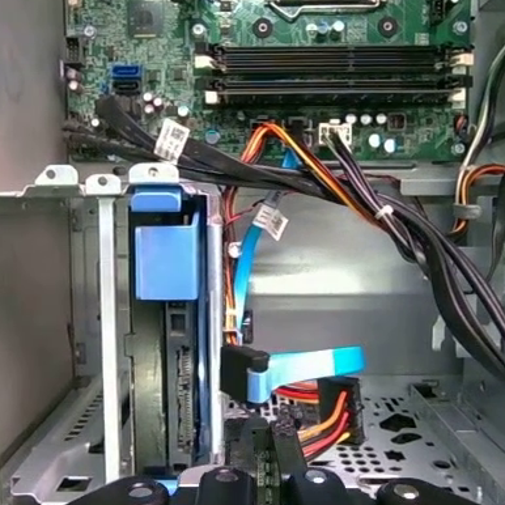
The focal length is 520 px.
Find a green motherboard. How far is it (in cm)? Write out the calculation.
Position in the image: (127, 25)
Opposite edges: (67, 39), (469, 39)
Span in the image = 469 − 67 = 402 px
Real span ≈ 24.1 cm
Distance = focal length × real span ÷ span in the image = 520 × 24.1 ÷ 402 = 31.2 cm
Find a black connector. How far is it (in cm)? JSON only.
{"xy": [330, 387], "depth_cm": 18.7}
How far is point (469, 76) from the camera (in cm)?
29.4
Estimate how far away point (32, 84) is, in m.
0.265
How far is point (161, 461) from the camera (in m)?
0.191
